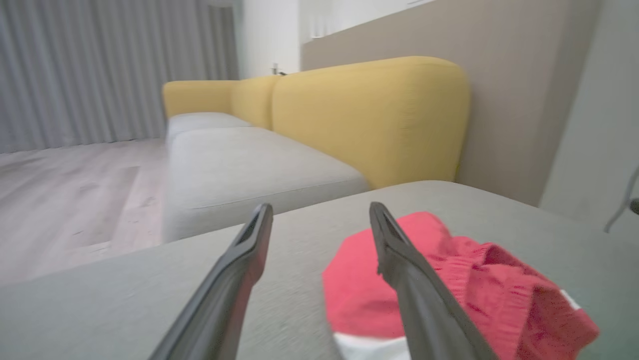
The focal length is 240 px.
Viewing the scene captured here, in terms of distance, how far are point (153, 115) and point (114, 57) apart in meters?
0.709

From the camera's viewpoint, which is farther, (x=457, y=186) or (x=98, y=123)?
(x=98, y=123)

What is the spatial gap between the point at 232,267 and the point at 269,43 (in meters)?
2.569

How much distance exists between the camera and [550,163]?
81.4 cm

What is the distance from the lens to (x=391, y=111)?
70.7 cm

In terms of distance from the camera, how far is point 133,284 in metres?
0.261

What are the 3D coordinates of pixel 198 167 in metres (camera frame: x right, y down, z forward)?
(-0.363, -0.069, 0.728)

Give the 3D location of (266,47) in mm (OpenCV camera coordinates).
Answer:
(-498, -1354, 2284)

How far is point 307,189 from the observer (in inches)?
25.95

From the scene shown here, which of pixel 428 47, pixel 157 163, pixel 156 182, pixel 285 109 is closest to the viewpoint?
pixel 428 47

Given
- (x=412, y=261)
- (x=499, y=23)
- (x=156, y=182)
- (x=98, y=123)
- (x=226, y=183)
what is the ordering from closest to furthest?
(x=412, y=261), (x=226, y=183), (x=499, y=23), (x=156, y=182), (x=98, y=123)

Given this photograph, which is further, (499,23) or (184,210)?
(499,23)

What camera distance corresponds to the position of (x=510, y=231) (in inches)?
14.51

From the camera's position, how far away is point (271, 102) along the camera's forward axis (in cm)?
156.0

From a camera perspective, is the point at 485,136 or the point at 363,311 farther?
the point at 485,136

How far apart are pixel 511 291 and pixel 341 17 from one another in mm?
1970

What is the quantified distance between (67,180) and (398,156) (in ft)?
7.189

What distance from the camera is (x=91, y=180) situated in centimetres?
163.5

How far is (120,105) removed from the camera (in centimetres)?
279.4

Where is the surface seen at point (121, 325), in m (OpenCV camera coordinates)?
(-0.177, 0.120, 0.209)

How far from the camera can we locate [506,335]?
5.14 inches

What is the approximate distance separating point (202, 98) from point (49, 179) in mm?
1432

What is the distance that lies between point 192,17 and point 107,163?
2.081 m
